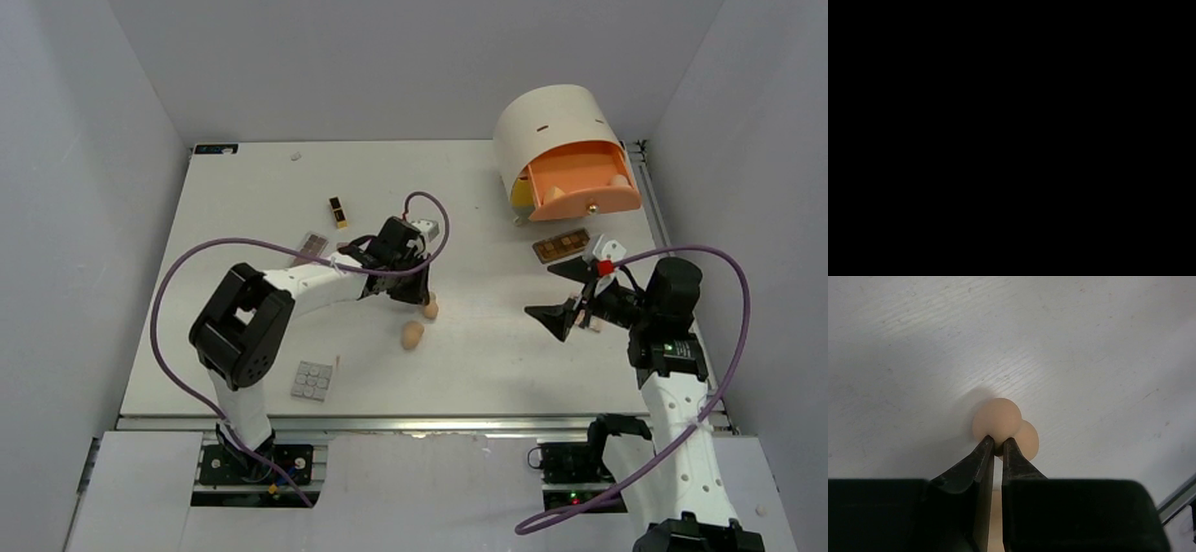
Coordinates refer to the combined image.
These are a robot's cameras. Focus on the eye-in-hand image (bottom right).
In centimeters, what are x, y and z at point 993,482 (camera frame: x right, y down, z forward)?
(-1.5, 5.7, 18.9)

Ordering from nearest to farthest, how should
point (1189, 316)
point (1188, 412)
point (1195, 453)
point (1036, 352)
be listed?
point (1036, 352) → point (1189, 316) → point (1188, 412) → point (1195, 453)

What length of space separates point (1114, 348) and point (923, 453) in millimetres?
180

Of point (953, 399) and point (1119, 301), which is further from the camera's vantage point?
point (1119, 301)

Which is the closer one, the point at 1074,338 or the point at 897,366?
the point at 897,366

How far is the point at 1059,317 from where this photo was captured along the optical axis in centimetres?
17.4

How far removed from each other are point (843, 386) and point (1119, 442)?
0.789ft

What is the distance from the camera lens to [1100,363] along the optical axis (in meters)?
0.200

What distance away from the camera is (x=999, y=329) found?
15.9 centimetres

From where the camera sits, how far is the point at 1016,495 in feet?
0.130

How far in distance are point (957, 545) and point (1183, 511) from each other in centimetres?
37.4

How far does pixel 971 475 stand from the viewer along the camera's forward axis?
0.083 metres

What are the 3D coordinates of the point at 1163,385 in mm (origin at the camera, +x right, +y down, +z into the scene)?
(157, -30, 238)

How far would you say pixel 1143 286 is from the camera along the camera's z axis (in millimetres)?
196

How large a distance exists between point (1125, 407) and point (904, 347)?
0.201m

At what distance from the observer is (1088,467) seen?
228mm

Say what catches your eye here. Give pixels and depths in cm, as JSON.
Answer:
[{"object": "white table", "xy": [1088, 344], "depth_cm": 19.0}]

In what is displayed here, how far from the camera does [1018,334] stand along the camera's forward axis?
6.50 inches
